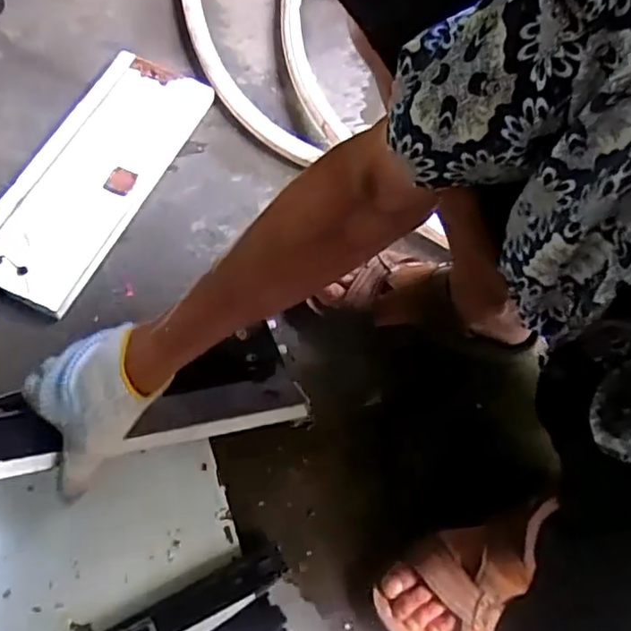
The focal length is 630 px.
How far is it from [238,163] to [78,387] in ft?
1.454

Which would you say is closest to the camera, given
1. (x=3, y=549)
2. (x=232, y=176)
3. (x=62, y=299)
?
(x=3, y=549)

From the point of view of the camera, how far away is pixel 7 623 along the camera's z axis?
2.001 feet

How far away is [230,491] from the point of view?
2.250ft

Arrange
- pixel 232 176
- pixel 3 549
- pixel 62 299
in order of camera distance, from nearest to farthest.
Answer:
pixel 3 549
pixel 62 299
pixel 232 176

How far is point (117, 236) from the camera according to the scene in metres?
0.780

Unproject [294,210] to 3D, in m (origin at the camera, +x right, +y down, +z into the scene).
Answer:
(-0.018, -0.076, 0.448)

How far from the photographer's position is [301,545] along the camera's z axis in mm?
674

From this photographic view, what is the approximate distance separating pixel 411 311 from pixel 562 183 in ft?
1.335

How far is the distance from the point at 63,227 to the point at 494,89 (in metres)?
0.598

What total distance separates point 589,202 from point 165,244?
579mm

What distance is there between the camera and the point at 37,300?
0.729 metres

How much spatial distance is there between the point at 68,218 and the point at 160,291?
148 millimetres

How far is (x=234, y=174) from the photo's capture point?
2.780 ft

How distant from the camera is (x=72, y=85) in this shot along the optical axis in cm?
88.6

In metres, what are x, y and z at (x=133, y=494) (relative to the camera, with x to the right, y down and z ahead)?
(-0.198, 0.189, 0.673)

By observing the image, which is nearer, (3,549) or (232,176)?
(3,549)

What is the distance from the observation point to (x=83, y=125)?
31.80 inches

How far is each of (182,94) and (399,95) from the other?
57.7cm

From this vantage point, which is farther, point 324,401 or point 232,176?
point 232,176

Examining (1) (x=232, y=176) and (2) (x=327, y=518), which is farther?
(1) (x=232, y=176)

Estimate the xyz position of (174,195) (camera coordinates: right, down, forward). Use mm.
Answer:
(-192, -162, 823)

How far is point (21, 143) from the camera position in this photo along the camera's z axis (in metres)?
0.828
